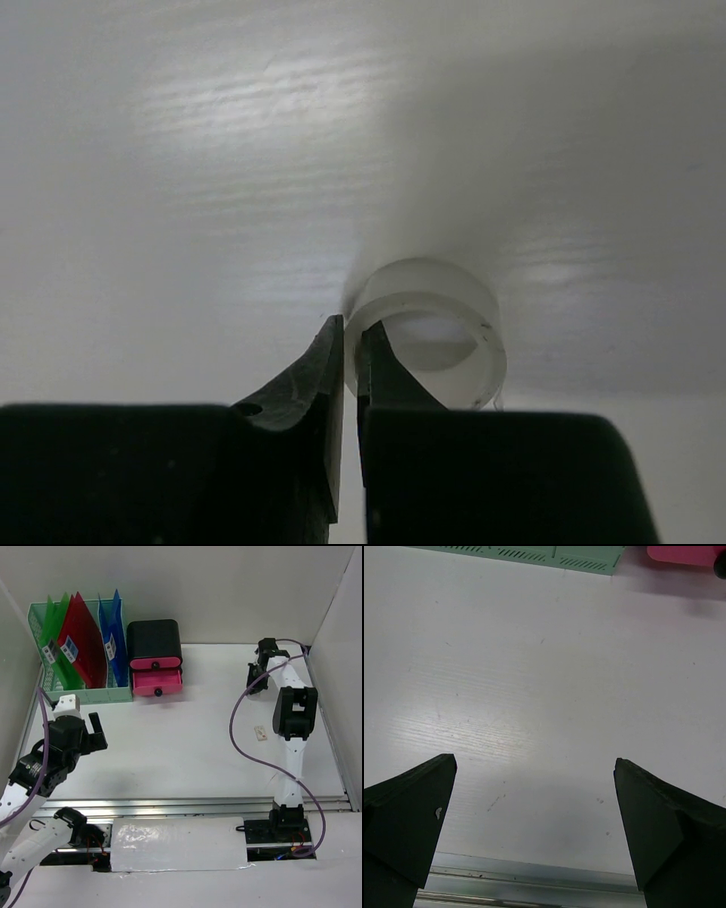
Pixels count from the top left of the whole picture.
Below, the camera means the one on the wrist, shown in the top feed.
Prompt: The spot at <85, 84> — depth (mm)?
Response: about 130 mm

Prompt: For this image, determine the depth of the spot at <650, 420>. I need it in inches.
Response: about 5.9 in

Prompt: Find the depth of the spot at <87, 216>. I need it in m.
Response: about 0.155 m

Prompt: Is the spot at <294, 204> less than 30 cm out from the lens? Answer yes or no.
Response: yes

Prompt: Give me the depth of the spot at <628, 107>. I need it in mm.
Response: about 106 mm

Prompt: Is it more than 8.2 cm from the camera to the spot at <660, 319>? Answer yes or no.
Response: yes

